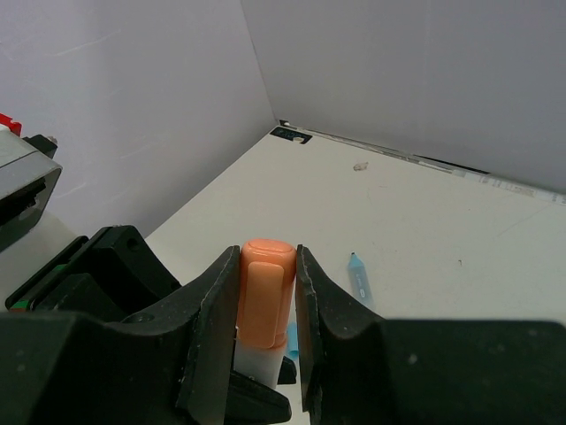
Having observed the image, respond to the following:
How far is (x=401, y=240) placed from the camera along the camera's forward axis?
0.539m

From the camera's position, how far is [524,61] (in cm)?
46.4

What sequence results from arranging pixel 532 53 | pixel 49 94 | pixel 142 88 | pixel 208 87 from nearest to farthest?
1. pixel 532 53
2. pixel 49 94
3. pixel 142 88
4. pixel 208 87

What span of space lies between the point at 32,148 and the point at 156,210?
0.630m

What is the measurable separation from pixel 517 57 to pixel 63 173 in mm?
712

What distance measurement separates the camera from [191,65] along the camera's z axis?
67.2cm

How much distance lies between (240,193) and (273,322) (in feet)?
1.894

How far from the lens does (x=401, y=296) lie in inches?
18.78

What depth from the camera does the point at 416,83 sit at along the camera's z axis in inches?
23.14

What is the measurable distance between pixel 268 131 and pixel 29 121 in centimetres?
51.5

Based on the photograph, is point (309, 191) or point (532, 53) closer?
point (532, 53)

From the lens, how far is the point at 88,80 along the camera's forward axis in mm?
553

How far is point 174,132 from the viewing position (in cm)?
69.8

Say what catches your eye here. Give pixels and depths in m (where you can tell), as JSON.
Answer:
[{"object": "light blue pen", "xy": [360, 276], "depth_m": 0.501}, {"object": "orange cap", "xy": [265, 292], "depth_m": 0.137}, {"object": "small blue cap", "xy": [292, 339]}]

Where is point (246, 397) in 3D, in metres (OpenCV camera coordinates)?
(-0.017, 0.085, 0.162)

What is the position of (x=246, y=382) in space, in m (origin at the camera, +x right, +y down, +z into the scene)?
(-0.018, 0.078, 0.163)

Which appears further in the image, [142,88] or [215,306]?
[142,88]

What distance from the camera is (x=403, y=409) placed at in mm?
30
